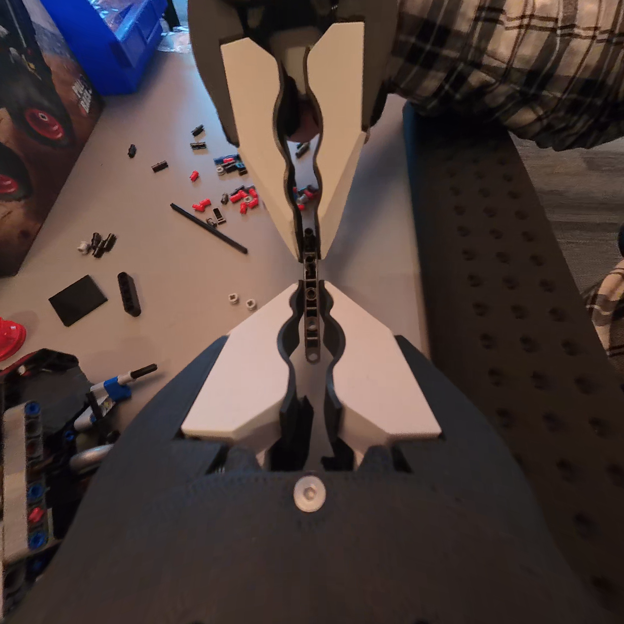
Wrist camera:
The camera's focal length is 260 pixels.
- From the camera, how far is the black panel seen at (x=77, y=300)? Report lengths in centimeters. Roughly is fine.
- 20 cm.
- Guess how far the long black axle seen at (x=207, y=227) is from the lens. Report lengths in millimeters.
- 228 mm.
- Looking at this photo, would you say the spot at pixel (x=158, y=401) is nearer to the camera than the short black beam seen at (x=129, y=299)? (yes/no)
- Yes.
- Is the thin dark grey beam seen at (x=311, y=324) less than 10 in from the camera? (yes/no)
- Yes.
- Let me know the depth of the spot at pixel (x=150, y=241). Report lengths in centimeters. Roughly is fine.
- 23 cm.
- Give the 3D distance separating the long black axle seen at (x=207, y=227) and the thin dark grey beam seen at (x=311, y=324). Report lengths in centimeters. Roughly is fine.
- 15 cm.
